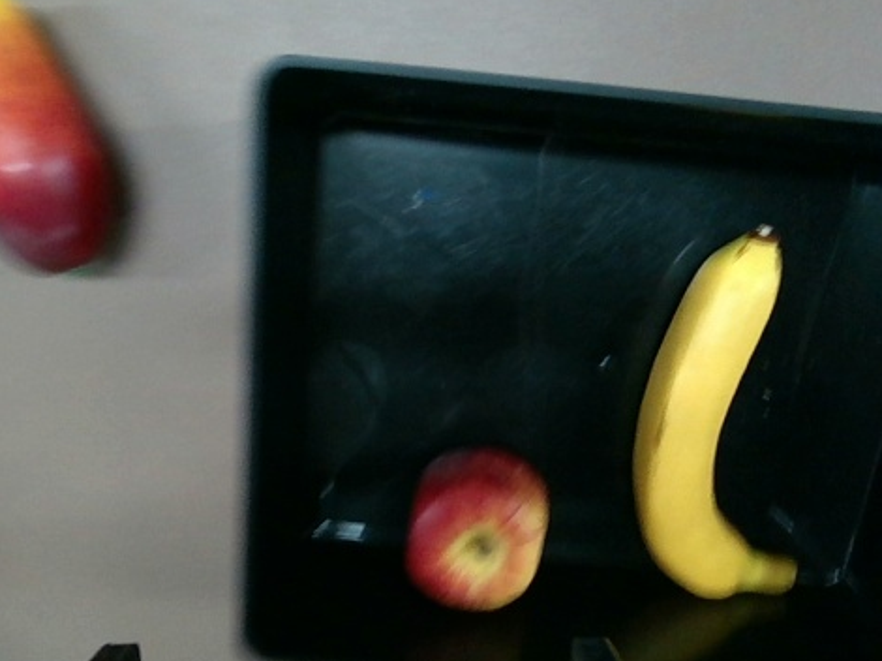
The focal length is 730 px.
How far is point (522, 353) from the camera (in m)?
0.37
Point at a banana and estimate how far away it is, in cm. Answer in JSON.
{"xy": [715, 327], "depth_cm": 32.8}
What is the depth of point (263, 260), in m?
0.27
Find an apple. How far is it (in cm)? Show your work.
Pixel: (479, 515)
Endpoints: (461, 609), (493, 449)
Size in pixels = √((493 − 461)² + (609 − 449)²) = 163 px
Physical size ≈ 7.7 cm
Depth = focal length × physical size / size in pixels = 730 × 7.7 / 163 = 34.5 cm
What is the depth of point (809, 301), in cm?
35.6
